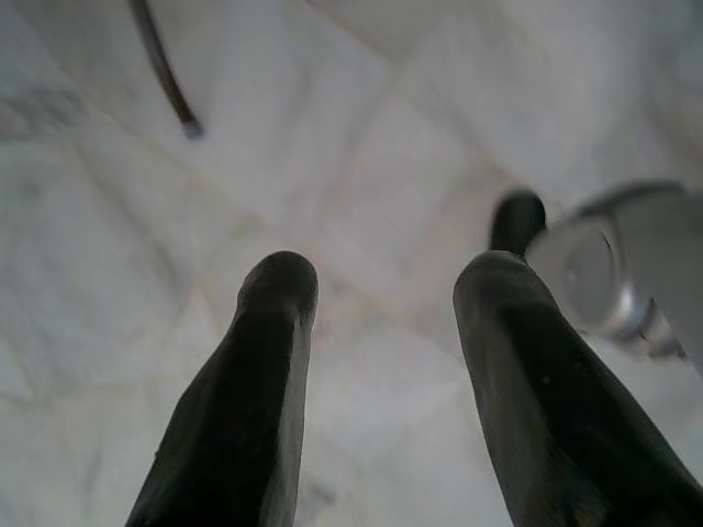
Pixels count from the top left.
Input: From this vantage point, how far off is the point at (445, 387), in inches?
Output: 23.1
Input: Estimate depth: the point at (287, 170). (Unit: inches)
Output: 22.8
Input: I want the one farther from the camera, the point at (136, 413) or the point at (533, 171).
Output: point at (136, 413)
Input: depth from camera for the point at (558, 177)
(Unit: inches)
Output: 20.5
Input: Looking at this photo, what's the depth of the point at (259, 236), in inches?
Output: 23.6
Input: Find the depth of the point at (545, 182). (Unit: inches)
Output: 20.6
